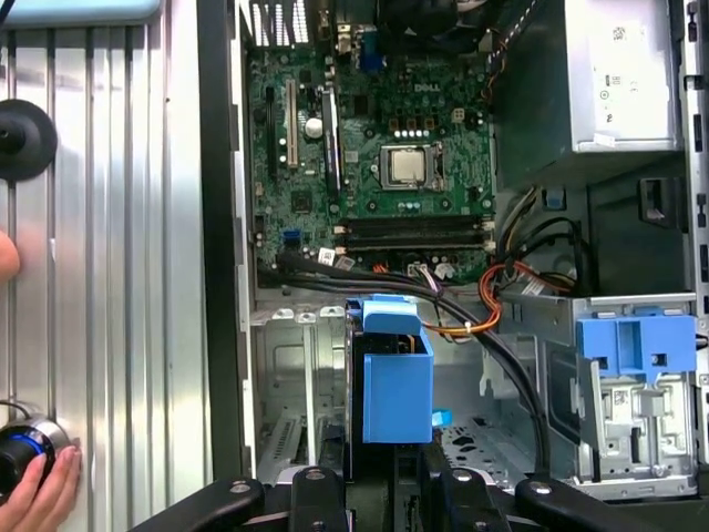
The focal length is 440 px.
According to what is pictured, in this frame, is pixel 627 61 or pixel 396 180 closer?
pixel 627 61

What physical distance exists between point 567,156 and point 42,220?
49.7 cm

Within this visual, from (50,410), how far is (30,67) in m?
0.36

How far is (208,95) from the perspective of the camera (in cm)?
28.6

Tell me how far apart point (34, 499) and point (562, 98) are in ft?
1.87

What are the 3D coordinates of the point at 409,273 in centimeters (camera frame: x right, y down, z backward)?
(5.2, 0.2, -42.3)

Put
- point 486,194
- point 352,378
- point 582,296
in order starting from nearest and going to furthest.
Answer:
point 352,378 < point 582,296 < point 486,194

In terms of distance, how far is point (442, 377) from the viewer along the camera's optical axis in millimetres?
462

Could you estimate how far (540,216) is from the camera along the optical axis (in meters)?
0.46

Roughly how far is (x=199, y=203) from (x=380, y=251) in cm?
19.5

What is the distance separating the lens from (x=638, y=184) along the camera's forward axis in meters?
0.32

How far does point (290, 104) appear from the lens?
43.3 cm

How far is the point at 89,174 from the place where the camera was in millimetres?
451

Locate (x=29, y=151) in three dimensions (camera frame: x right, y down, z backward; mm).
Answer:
(-331, -122, -440)

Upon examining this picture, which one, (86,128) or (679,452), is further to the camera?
(86,128)

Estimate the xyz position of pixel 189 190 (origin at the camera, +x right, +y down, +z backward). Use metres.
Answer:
(-0.172, -0.085, -0.456)

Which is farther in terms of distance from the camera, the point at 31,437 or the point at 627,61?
the point at 31,437

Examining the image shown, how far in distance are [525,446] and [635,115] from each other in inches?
11.23

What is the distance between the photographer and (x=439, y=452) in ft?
0.41

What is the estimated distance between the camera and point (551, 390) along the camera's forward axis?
342 mm

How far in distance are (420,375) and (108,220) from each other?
0.43 m

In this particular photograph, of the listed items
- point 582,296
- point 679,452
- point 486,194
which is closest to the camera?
point 679,452

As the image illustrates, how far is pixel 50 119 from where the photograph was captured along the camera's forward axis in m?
0.45
